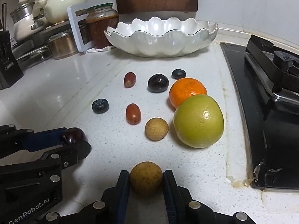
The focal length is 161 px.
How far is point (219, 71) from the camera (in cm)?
25.9
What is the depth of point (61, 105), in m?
0.236
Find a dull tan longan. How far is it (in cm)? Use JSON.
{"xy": [146, 178], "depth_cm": 10.8}
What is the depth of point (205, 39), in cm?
26.4
